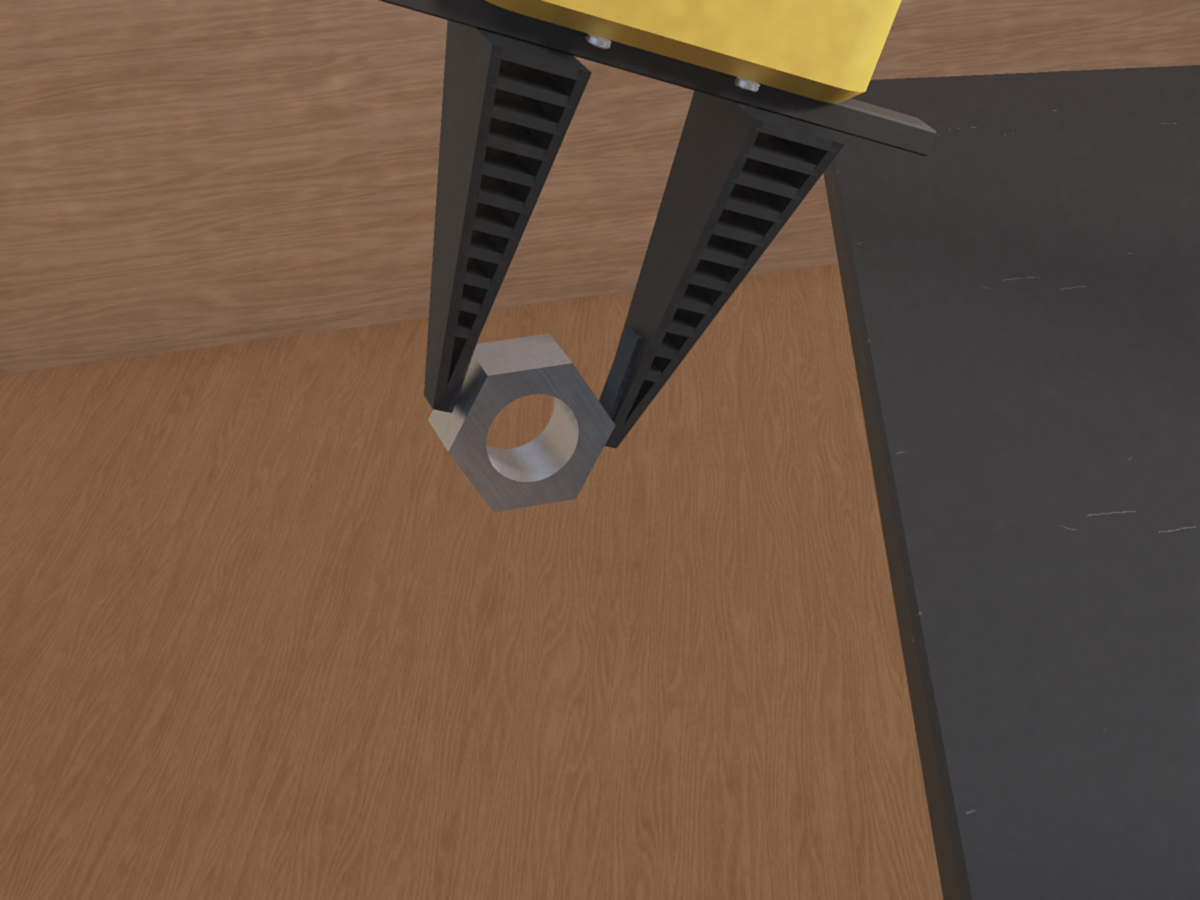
Operator: checking depth order, point (x=605, y=458) or the nut at (x=544, y=457) nearer the camera?
[A] the nut at (x=544, y=457)
[B] point (x=605, y=458)
Robot: A
Operator: Measured from the camera, is point (x=496, y=102) farther than point (x=523, y=532)?
[A] No
[B] Yes
Robot: A
Operator: Tell me how much more distant point (x=329, y=503) is than point (x=592, y=742).
[A] 34 centimeters
[B] 48 centimeters
[C] 97 centimeters
[D] 68 centimeters
Robot: B
Operator: Which sits closer to the camera, point (x=694, y=622) or point (x=262, y=854), in this frame?
[A] point (x=262, y=854)
[B] point (x=694, y=622)
Robot: A
